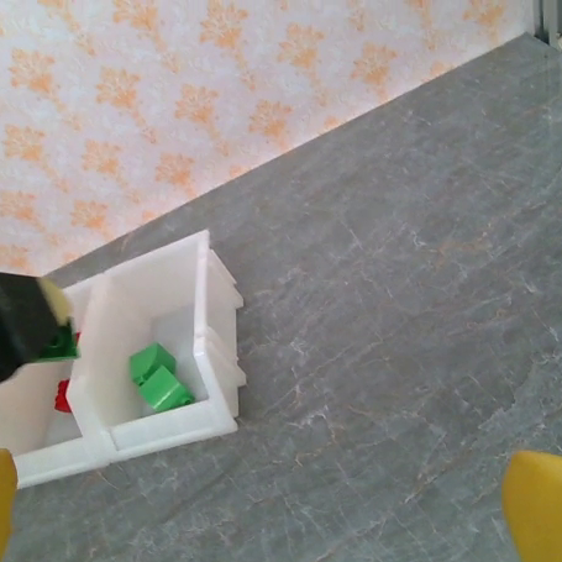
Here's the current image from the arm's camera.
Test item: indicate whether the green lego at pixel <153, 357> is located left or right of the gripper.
Left, judging by the image.
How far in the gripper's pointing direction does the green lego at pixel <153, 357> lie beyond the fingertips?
Looks like 302mm.
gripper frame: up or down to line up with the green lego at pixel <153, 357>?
Move down.
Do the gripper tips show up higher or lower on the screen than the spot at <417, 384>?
In the frame, the gripper tips appear lower than the spot at <417, 384>.
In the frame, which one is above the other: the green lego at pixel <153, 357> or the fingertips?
The green lego at pixel <153, 357> appears above the fingertips in the frame.
